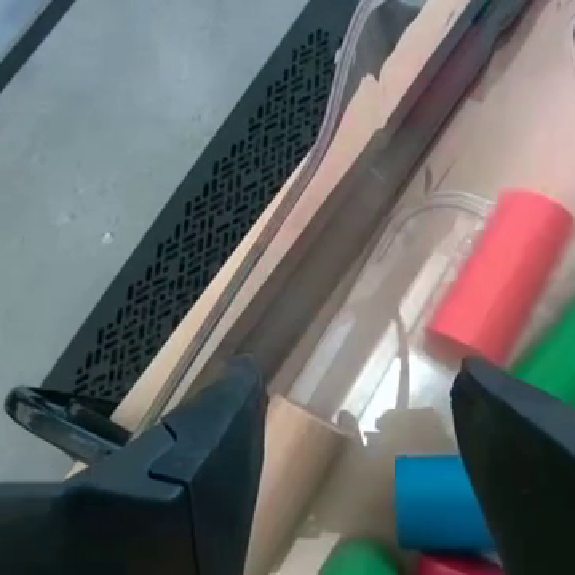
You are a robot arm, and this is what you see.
Projected onto the approach axis, the distance from the fingertips to the red cylinder at 484,310 comes to 80 millimetres.
For alignment with the red cylinder at 484,310, the direction of travel is right.
